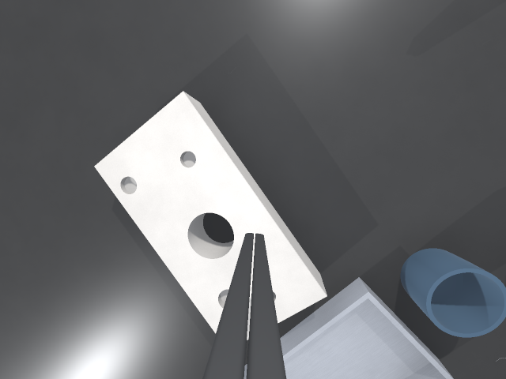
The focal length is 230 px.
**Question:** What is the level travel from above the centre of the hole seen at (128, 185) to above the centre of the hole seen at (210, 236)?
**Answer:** 9.1cm.

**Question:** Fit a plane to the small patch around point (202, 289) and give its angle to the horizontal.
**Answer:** 0 degrees.

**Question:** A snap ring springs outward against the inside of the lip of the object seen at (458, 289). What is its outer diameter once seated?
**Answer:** 5.3cm.

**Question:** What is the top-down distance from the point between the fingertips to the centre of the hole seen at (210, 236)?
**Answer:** 5.2cm.

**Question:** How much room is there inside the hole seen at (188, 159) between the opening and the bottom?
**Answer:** 0.7cm.

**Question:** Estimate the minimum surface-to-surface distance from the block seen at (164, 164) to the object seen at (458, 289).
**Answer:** 7.8cm.

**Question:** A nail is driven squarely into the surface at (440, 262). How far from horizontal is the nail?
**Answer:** 1 degree.

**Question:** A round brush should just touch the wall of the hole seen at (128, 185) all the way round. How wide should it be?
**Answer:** 1.7cm.

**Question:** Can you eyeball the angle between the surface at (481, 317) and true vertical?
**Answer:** 0 degrees.

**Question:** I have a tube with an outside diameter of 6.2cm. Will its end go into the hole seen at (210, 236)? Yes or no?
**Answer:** No.

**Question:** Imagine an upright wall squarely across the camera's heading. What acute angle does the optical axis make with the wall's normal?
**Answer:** 79 degrees.

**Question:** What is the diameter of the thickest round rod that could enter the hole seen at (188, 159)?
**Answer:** 1.5cm.

